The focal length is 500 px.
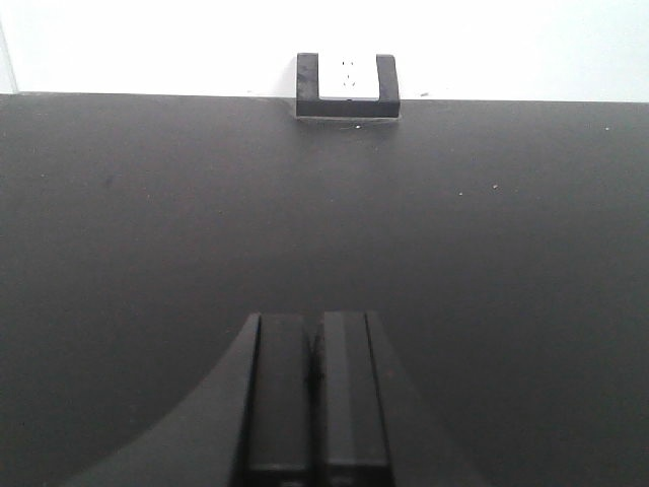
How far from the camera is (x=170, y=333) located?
333mm

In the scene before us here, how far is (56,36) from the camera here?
2.380ft

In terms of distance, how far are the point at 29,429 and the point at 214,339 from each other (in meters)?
0.11

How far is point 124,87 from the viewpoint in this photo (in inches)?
30.11

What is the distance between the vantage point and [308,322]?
1.138 feet

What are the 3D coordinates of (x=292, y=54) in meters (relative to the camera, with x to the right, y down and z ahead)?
(-0.031, -0.252, 0.753)

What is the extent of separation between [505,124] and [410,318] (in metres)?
0.45

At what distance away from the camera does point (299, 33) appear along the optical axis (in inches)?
29.04

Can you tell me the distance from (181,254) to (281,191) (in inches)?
5.47

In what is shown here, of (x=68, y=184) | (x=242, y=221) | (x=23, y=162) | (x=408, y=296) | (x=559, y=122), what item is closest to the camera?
(x=408, y=296)

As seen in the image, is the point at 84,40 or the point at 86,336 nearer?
the point at 86,336

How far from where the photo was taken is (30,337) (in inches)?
12.83

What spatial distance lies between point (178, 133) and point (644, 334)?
530 mm

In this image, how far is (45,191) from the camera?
0.50m

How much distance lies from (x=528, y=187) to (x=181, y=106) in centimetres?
48.1

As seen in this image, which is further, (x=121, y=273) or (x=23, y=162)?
(x=23, y=162)

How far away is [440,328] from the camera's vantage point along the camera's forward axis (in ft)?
1.13

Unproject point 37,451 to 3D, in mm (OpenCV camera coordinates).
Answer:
(-141, 117, 256)

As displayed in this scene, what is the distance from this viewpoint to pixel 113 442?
10.38 inches

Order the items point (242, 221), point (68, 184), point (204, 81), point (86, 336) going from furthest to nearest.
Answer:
1. point (204, 81)
2. point (68, 184)
3. point (242, 221)
4. point (86, 336)

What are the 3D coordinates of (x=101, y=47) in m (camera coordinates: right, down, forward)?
(-0.308, -0.255, 0.736)

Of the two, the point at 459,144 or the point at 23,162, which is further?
the point at 459,144

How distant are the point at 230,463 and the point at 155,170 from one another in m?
0.51
